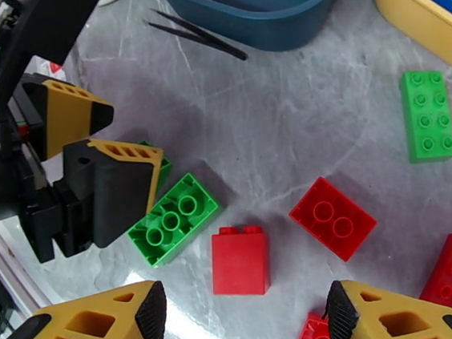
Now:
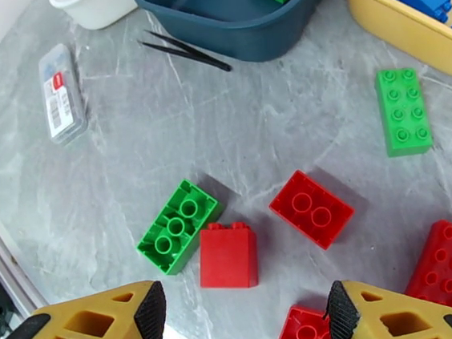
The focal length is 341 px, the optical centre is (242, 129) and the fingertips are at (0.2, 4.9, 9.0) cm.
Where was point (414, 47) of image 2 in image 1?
[441, 48]
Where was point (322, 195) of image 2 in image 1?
[345, 204]
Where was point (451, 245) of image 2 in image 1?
out of view
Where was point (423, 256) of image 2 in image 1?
[438, 267]
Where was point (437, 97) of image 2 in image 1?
out of view
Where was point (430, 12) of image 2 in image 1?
out of view
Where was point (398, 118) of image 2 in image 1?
[425, 125]
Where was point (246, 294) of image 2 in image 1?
[260, 301]
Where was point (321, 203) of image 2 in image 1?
[343, 212]
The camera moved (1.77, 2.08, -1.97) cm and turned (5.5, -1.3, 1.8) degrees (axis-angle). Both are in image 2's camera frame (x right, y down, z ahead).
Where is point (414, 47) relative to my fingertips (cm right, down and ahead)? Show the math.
In image 1: (441, 48)
Lens distortion: too large to triangulate
Depth by eye: about 23.7 cm
Right of the camera: about 13.7 cm
Down from the camera: about -6.5 cm
Offset = (right, down, depth) - fingertips = (13.7, -6.5, 23.7) - (0.2, 4.9, 9.0) = (13.5, -11.4, 14.7) cm
Between the fingers? no
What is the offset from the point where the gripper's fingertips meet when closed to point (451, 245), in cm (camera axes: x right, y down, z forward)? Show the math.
In image 1: out of view, so can't triangulate
Depth by eye: about 17.9 cm
Right of the camera: about 13.7 cm
Down from the camera: about 7.6 cm
Offset = (right, down, depth) - fingertips = (13.7, 7.6, 17.9) - (0.2, 4.9, 9.0) = (13.5, 2.7, 8.9) cm
Between the fingers? no
